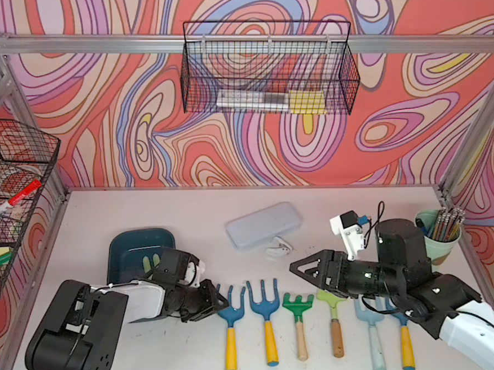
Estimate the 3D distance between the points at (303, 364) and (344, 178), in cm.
61.1
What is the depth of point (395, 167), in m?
1.232
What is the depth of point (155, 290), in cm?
70.2
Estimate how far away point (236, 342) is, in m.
0.919
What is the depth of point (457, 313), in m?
0.526
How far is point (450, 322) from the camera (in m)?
0.527
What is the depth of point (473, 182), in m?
1.152
